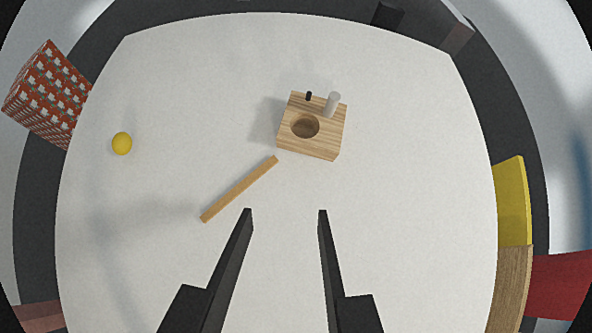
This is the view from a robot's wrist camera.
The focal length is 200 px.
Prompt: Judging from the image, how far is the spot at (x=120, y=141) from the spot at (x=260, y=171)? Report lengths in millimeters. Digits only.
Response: 235

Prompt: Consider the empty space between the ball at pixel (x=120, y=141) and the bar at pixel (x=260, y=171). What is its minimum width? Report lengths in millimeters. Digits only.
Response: 173

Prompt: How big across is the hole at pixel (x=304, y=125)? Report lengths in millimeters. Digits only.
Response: 39

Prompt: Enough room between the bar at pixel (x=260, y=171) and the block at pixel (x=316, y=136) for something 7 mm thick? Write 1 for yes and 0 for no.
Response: 1

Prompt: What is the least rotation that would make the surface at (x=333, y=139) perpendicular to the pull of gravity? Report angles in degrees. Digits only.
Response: 0

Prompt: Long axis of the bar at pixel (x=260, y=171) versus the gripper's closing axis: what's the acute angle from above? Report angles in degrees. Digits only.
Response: 43

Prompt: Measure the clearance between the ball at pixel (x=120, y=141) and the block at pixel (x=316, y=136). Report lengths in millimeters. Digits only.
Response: 243

